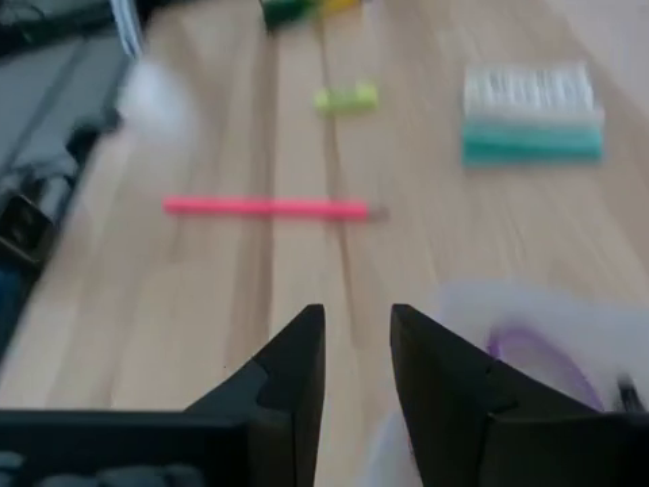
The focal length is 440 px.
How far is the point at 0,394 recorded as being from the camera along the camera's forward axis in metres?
0.264

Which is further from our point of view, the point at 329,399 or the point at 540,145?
the point at 540,145

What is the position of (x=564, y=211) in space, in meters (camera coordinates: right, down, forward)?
(0.131, -0.017, 0.241)

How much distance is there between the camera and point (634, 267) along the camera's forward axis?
0.212 m

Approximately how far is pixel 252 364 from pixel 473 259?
0.623 feet

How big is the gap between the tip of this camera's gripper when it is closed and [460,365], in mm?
40

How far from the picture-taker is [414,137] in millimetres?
307

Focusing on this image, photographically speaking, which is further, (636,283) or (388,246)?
(388,246)

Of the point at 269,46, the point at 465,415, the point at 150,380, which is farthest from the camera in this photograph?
the point at 269,46

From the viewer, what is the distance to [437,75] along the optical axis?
0.344 metres

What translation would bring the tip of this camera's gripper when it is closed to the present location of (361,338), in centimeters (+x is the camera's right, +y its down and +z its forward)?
(1.1, 3.0, 11.7)

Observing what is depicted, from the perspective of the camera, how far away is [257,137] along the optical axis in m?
0.356

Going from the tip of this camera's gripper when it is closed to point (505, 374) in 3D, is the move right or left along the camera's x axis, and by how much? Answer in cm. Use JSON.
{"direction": "right", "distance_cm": 2.0}

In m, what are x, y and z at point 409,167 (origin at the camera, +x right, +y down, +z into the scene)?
(0.056, -0.051, 0.291)

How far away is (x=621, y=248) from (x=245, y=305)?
20.2cm

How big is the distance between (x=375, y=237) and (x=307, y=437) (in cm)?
19.8

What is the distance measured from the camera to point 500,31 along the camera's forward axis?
35.6 centimetres

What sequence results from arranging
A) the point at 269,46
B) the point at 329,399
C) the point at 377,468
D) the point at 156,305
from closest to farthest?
the point at 377,468
the point at 329,399
the point at 156,305
the point at 269,46

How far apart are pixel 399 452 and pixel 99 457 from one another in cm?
17.8

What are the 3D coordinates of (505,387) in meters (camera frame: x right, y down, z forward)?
(0.027, 0.021, 0.065)

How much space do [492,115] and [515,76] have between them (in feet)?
0.153

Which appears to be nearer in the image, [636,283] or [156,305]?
[636,283]

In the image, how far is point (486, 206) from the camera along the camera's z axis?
10.08 inches

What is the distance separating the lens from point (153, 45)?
1.732 feet

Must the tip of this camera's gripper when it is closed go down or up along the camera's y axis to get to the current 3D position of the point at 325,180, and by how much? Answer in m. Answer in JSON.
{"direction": "up", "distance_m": 0.063}

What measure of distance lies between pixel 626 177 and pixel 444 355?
0.751 ft

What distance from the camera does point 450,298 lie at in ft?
0.745
